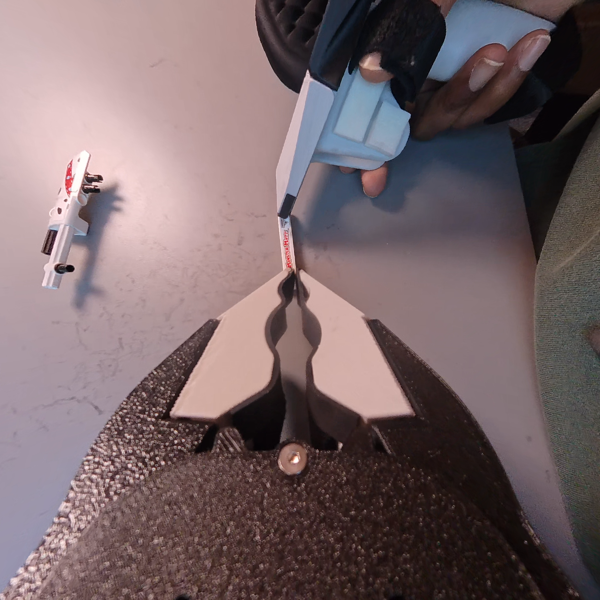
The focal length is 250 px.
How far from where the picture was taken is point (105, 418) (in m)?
0.146

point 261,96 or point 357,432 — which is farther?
point 261,96

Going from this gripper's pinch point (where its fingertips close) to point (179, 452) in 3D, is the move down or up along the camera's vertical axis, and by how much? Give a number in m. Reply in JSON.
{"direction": "down", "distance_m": 0.049}

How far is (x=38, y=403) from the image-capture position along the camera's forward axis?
148 millimetres

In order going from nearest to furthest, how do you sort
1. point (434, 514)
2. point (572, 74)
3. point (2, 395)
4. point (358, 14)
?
point (434, 514), point (358, 14), point (572, 74), point (2, 395)

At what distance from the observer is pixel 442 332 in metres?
0.151

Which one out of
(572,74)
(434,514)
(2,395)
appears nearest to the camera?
(434,514)

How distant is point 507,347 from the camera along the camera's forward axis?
14.8cm

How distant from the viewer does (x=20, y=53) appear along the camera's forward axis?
211mm

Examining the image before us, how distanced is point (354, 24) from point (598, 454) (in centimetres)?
21.6

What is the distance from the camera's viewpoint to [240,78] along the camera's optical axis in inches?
7.83

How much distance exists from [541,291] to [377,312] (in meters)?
0.089

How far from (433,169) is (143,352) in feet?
0.745

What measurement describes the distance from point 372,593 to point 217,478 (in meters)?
0.030

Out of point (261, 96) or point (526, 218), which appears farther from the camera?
point (261, 96)

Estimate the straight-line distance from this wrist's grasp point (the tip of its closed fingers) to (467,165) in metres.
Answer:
0.143

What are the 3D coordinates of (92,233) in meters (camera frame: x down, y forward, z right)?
(-0.045, 0.172, -0.142)

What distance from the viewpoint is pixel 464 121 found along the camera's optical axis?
5.93 inches

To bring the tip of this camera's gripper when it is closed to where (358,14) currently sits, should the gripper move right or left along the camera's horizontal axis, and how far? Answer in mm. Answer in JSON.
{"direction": "right", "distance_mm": 23}

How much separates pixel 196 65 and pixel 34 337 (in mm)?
232

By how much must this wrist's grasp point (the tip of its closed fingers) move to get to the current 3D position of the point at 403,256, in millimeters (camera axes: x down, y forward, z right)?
(-14, 10, 67)

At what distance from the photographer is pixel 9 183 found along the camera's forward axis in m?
0.183

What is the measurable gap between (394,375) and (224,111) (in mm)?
221

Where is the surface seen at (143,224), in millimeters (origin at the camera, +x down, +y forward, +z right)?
(-52, 173, -108)

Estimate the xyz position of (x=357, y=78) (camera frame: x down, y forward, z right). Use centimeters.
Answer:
(-10.4, 11.8, 2.7)

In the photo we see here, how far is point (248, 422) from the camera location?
6.7cm
